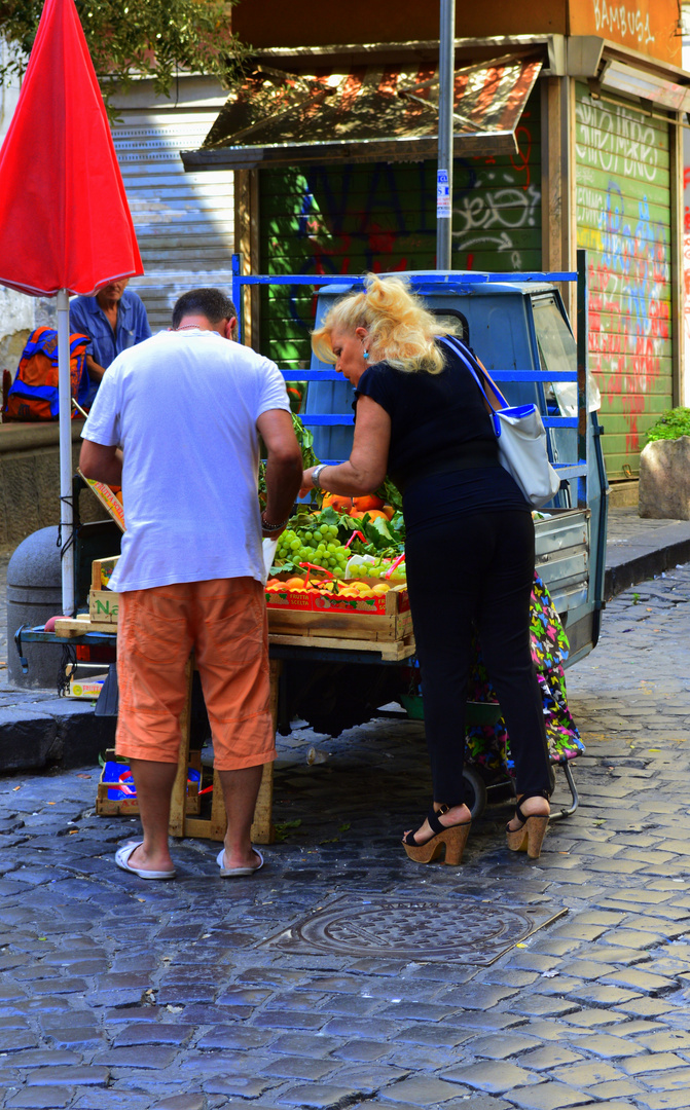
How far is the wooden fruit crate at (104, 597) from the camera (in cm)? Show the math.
Endpoints: (104, 558), (103, 631)
Physical size ≈ 25.6 cm
Size in the image = √((104 − 103)² + (631 − 558)²) = 73 px
Focal length ≈ 2730 px
Distance from the camera = focal length × physical size / size in the image = 2730 × 25.6 / 73 = 957.4 cm
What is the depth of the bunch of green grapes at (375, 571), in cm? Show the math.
Endpoints: (345, 569), (405, 571)
Physical size ≈ 21.3 cm
Size in the image = √((405 − 345)² + (571 − 569)²) = 60 px
Distance from the camera = focal length × physical size / size in the image = 2730 × 21.3 / 60 = 969.1 cm
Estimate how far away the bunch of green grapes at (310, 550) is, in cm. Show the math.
Endpoints: (275, 551), (349, 551)
Physical size ≈ 27.1 cm
Size in the image = 349 − 275 = 74 px
Distance from the camera = focal length × physical size / size in the image = 2730 × 27.1 / 74 = 999.8 cm
